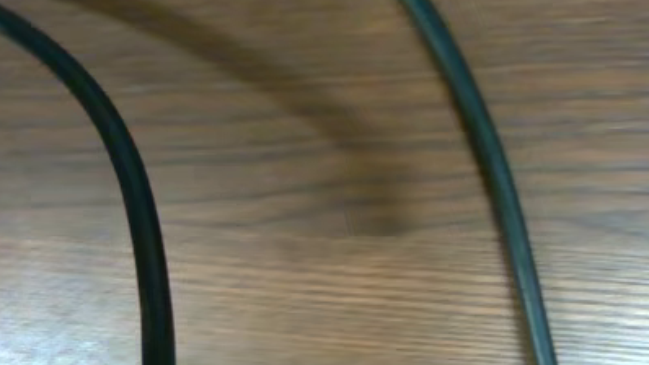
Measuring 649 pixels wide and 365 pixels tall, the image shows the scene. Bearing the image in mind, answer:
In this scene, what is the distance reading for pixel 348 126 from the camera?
0.130 m

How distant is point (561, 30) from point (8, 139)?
141mm

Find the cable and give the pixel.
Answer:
(476, 136)

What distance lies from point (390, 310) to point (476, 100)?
5.7cm

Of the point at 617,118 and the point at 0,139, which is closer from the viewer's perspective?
the point at 617,118

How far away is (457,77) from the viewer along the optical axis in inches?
4.85

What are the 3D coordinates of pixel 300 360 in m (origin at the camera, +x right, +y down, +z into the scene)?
(-0.006, 0.048, 0.141)

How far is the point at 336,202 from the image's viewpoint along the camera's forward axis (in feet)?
0.437

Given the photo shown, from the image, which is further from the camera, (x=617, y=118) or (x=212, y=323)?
(x=212, y=323)

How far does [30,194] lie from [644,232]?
158mm

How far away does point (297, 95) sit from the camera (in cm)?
13.1

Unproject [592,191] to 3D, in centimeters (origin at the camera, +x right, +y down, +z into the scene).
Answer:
(6.4, 0.2, 12.4)

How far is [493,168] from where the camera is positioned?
0.125 metres

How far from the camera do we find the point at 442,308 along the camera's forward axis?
133 millimetres

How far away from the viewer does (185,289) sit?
0.468ft

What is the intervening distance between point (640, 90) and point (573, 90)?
0.015 m

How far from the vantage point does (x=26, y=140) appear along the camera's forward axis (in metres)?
0.143
